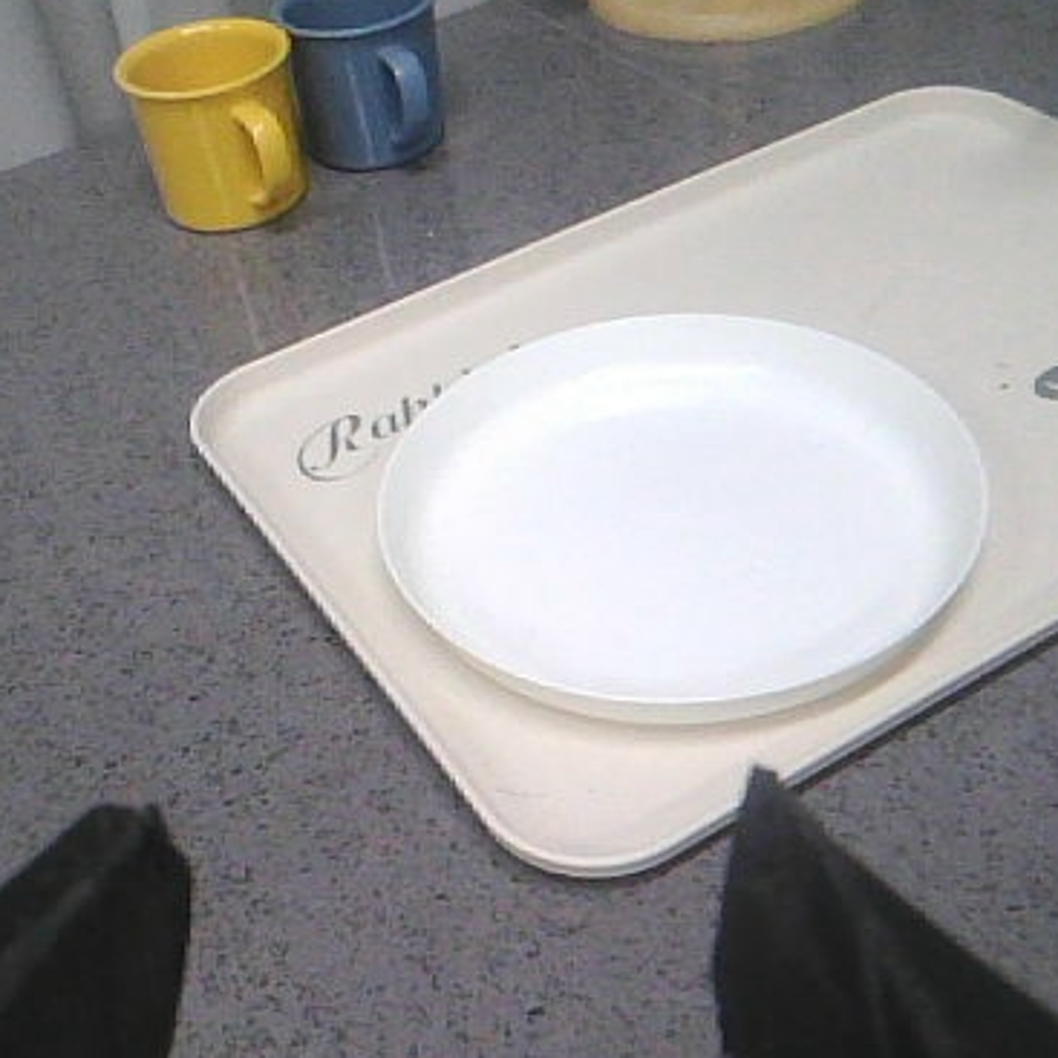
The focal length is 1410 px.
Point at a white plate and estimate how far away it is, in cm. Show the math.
Location: (664, 520)
Opposite edges: (379, 518), (984, 518)
Size in pixels = 984 - 379 = 605 px
Physical size ≈ 18.1 cm
Distance from the camera = focal length * physical size / size in pixels = 1410 * 18.1 / 605 = 42.2 cm
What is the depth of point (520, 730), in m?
0.39
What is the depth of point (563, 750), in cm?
38.4
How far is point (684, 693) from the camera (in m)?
0.39
